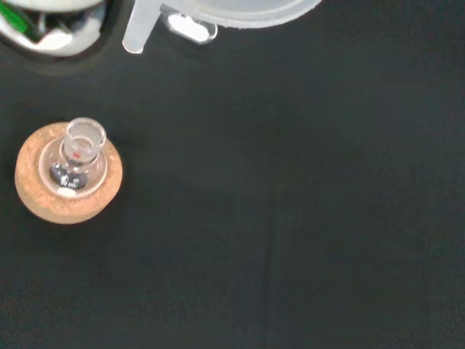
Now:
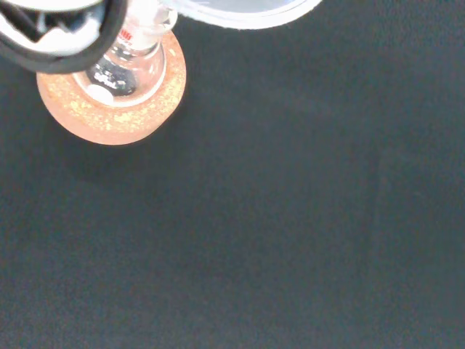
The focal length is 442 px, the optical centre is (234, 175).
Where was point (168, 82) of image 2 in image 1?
[109, 178]
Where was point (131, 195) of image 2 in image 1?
[84, 259]
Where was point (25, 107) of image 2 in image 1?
[6, 202]
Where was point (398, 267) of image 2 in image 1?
[292, 301]
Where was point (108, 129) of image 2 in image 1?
[66, 213]
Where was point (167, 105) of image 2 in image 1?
[109, 194]
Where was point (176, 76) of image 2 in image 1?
[115, 174]
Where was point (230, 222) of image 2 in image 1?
[159, 274]
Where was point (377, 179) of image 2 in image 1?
[272, 235]
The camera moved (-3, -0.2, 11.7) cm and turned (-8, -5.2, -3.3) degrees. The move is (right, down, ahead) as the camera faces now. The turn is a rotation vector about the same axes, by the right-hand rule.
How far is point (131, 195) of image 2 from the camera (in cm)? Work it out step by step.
In image 1: (84, 259)
Lens distortion: small
Corrected for the turn = (84, 259) rotated by (8, 5.2, 3.3) degrees = (127, 188)
Disparity in y = 188 − 195 = -7 px, too small to triangulate
Depth ≈ 26.3 cm
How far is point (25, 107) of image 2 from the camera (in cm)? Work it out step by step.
In image 1: (6, 202)
Lens distortion: small
Corrected for the turn = (6, 202) rotated by (8, 5.2, 3.3) degrees = (55, 129)
Disparity in x = 55 − 25 = 30 px
Pixels from centre = 55 − 234 = -179 px
Depth = (focal length × move right − pixels from centre × move ahead) / disparity = (442 × (-3) − (-179) × 11.7) / 30 = (-1326 − (-2094.3)) / 30 = 768.3 / 30 = 25.6 cm
